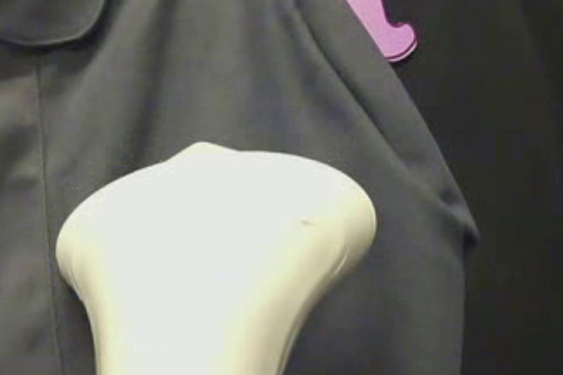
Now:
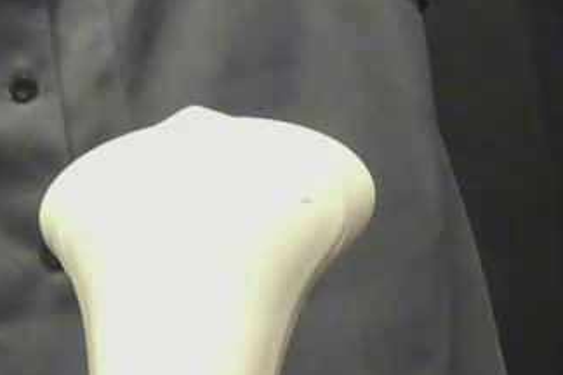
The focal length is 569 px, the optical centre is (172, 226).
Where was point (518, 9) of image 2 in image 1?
[557, 132]
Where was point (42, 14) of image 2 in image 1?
out of view
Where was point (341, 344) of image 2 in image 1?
out of view
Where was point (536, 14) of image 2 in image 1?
out of view
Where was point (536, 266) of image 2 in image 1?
out of view
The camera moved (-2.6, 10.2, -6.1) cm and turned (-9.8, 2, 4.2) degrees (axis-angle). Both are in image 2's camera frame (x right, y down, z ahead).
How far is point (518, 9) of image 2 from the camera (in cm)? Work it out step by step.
Match in image 1: (557, 132)
Lens distortion: too large to triangulate
Depth by eye ≈ 96.4 cm
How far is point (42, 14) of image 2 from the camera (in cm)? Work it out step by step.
Match in image 1: out of view, so can't triangulate
Depth by eye ≈ 28.5 cm
